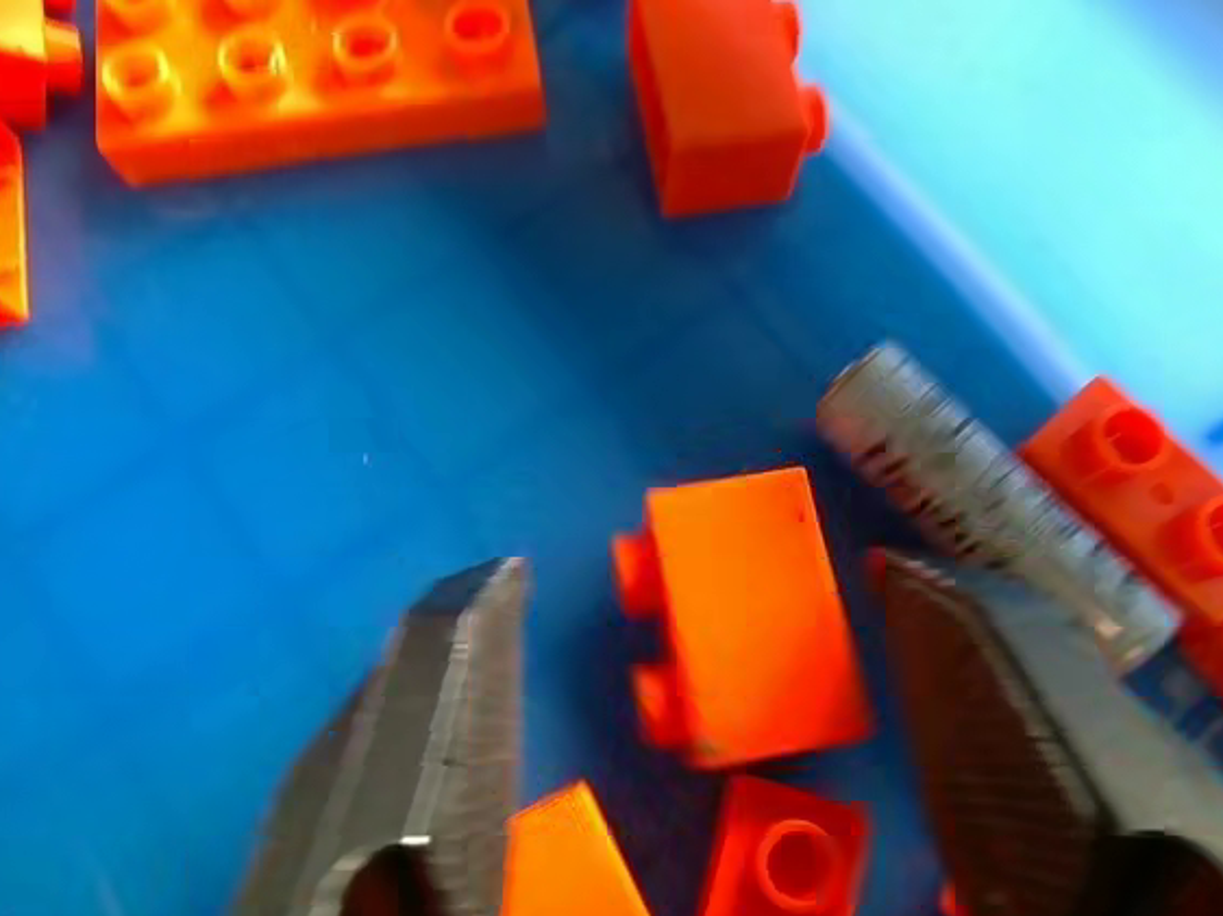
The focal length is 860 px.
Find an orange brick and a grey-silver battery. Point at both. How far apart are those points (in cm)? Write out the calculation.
Orange brick: at (212, 85), depth ≈ 12.4 cm
Grey-silver battery: at (908, 436), depth ≈ 10.7 cm
Gap in the image plane ≈ 10.9 cm
Depth gap = 12.4 - 10.7 = 1.7 cm
Distance = √(gap in the image plane² + depth gap²) = √(10.9² + 1.7²) = 11.0 cm
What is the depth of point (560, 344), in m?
0.122
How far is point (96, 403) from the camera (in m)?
0.119
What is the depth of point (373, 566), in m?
0.113
